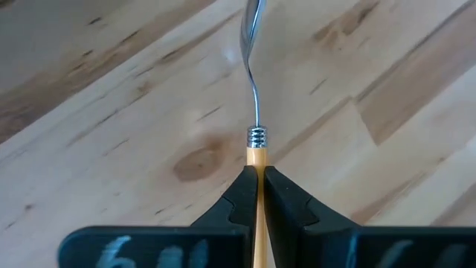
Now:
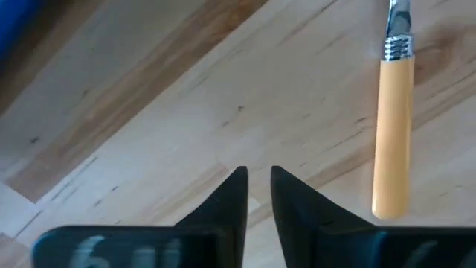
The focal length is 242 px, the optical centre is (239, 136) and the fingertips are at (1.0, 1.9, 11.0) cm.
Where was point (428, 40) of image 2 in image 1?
[200, 144]
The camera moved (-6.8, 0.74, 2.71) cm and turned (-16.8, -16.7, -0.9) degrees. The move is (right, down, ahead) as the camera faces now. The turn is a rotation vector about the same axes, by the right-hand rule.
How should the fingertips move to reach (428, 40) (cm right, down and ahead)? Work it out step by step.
In image 1: (200, 144)
Lens distortion: small
Without the rotation = (200, 144) rotated by (16.8, 16.7, 0.9) degrees = (272, 71)
Parallax in x = 272 - 428 = -156 px
Pixels from centre = 272 - 239 = 33 px
Depth = (focal length × move right - pixels from centre × move ahead) / parallax = (242 × (-6.8) - 33 × 2.71) / (-156) = (-1645.6 - 89.43) / (-156) = -1735.03 / (-156) = 11.1 cm
Right of the camera ≈ 8.8 cm
Down from the camera ≈ -4.5 cm
From the fingertips = (right, down, depth) - fingertips = (8.8, -4.5, 11.1) - (1.0, 1.9, 11.0) = (7.8, -6.4, 0.1) cm
If I closed now, would that point be between the fingertips? no
